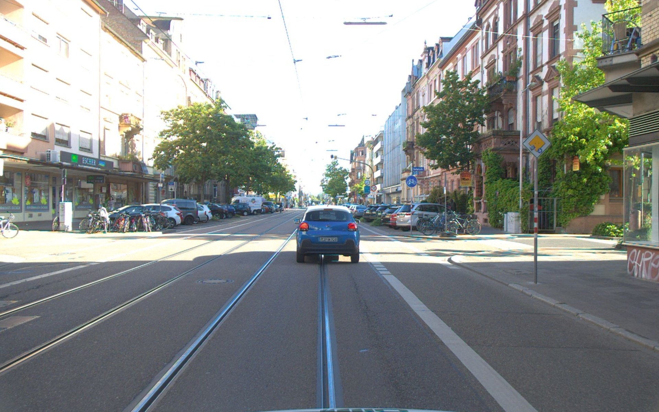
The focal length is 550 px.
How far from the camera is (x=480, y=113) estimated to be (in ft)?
123

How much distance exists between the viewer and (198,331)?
670 cm

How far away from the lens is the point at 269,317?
7.58 meters

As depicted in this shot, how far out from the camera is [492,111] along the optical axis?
4121cm

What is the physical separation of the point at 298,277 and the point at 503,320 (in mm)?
5139

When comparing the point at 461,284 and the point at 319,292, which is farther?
the point at 461,284

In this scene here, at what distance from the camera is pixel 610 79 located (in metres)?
12.7

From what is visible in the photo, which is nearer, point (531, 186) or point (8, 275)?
point (8, 275)

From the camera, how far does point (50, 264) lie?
47.2 ft

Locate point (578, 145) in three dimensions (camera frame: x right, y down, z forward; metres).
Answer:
(12.35, -2.77, 28.14)

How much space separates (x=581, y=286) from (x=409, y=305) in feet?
13.1

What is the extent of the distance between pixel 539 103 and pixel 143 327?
3054 cm

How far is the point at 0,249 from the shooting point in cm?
1975

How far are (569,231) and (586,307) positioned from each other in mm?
21779

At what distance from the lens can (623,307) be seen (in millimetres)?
8415

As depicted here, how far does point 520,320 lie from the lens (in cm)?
739

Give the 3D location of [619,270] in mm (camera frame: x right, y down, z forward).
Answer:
(6535, 1488, 12733)

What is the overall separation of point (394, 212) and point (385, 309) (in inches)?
1098

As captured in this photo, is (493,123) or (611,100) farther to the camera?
(493,123)

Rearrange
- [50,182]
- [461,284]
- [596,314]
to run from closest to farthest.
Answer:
[596,314]
[461,284]
[50,182]

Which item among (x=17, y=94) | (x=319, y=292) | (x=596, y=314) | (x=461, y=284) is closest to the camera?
(x=596, y=314)

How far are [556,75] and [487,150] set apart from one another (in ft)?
21.9

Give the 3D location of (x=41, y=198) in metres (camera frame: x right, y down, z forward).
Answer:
(-17.87, -0.21, 33.78)
